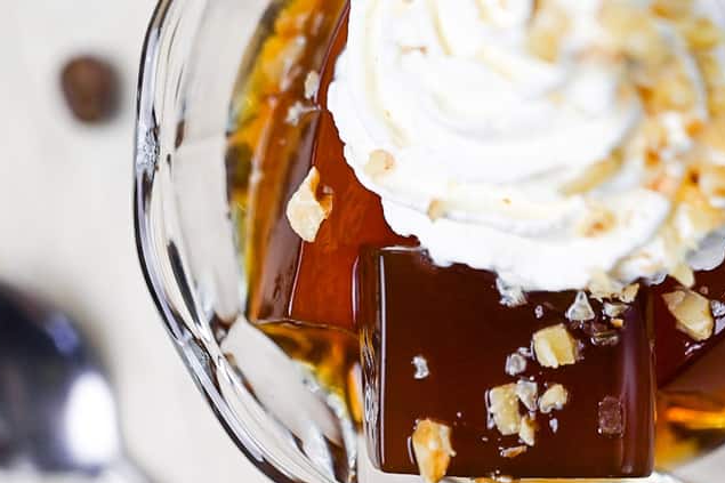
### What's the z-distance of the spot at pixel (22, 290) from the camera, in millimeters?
259

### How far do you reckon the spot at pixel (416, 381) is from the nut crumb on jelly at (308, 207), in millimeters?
25

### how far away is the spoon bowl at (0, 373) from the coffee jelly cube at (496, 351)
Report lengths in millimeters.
95

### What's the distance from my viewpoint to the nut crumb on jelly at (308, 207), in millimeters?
207

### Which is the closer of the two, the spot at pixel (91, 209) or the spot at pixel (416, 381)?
spot at pixel (416, 381)

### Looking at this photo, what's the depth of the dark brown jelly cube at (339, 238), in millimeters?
210

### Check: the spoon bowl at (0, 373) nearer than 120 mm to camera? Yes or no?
no

